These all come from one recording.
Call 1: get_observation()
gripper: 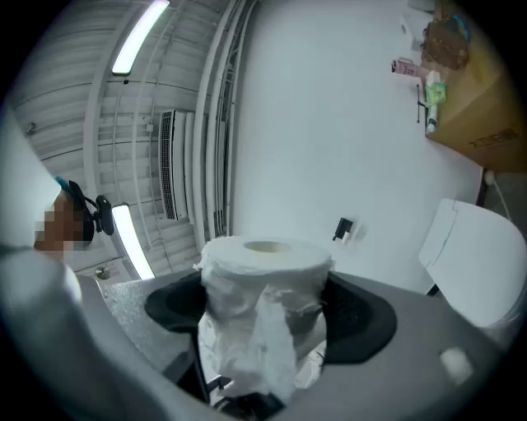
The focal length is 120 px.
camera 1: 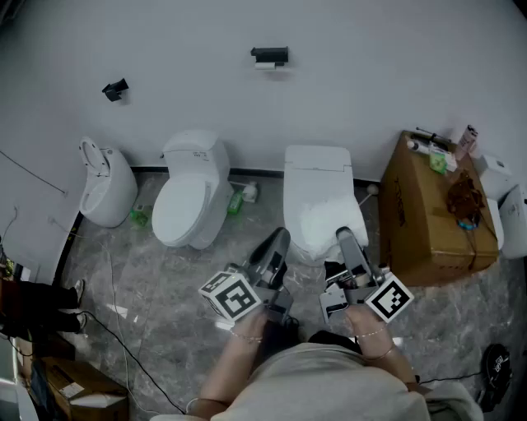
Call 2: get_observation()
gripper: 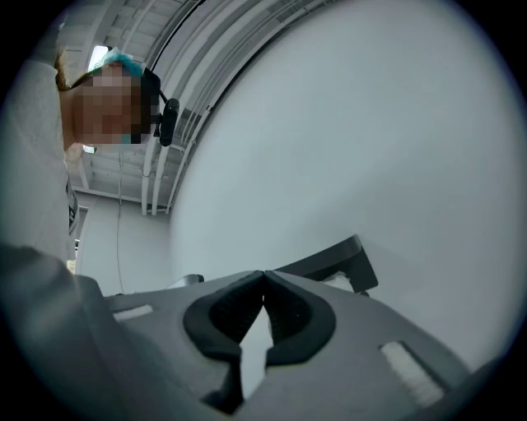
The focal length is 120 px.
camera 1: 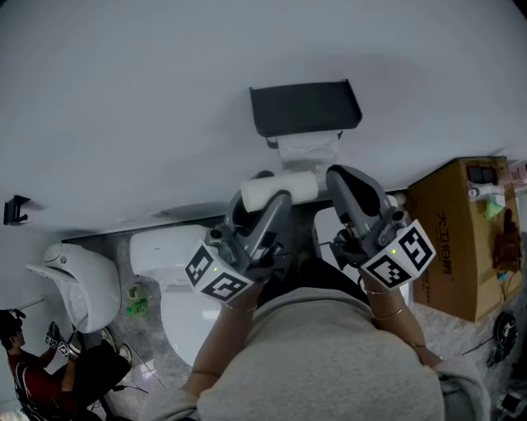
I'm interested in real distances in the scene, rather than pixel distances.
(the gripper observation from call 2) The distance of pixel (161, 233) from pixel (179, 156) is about 143 cm.
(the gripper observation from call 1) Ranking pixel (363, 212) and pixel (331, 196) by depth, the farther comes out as pixel (331, 196).
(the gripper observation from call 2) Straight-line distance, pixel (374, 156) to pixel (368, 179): 5 cm.
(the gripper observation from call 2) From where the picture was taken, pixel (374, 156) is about 19 cm away.
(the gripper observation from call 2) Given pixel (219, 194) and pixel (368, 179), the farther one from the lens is pixel (219, 194).
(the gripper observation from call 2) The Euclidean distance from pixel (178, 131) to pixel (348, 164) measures 182 cm.
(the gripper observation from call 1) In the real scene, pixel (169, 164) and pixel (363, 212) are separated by 205 cm, point to point.
